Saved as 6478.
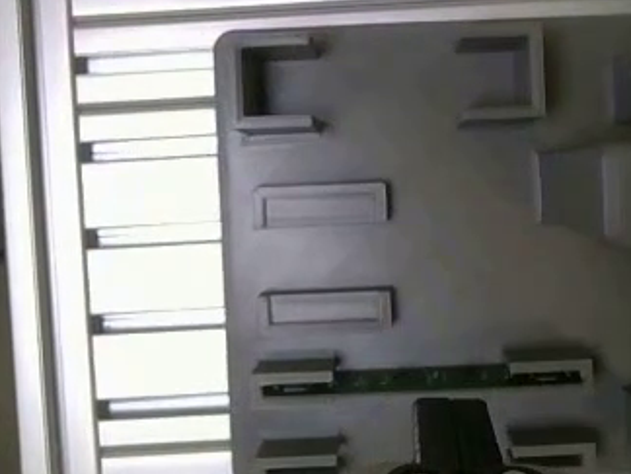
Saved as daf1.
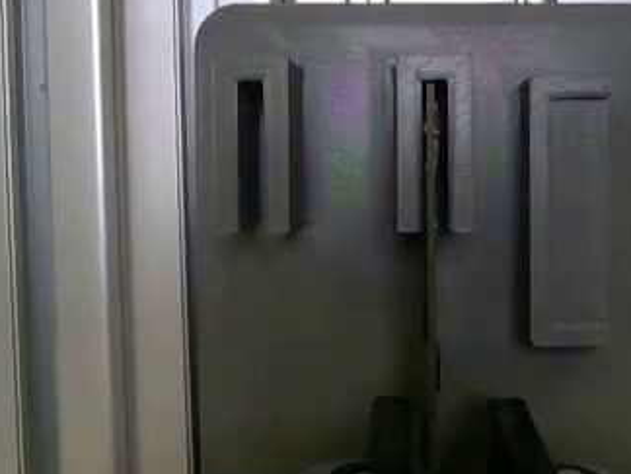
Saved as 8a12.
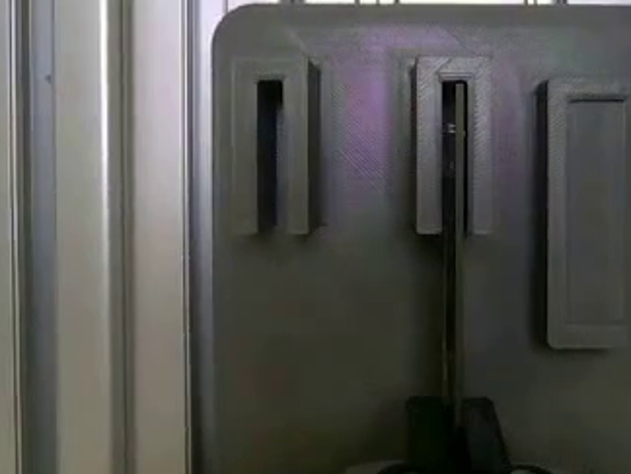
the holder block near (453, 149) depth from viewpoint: 6.0 inches
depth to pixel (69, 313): 7.3 inches
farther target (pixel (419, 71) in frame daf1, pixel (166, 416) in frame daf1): Pixel (166, 416) in frame daf1
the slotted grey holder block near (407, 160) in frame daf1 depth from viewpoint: 6.1 inches
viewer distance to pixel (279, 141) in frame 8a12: 6.1 inches
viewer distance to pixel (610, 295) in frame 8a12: 6.3 inches
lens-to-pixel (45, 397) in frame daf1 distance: 7.6 inches
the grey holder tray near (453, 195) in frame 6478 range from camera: 13.3 inches
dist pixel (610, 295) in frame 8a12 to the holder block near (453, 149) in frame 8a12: 1.9 inches
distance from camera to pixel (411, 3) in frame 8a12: 6.8 inches
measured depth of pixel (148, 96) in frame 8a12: 7.1 inches
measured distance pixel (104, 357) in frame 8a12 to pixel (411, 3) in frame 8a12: 4.3 inches
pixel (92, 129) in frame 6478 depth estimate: 14.3 inches
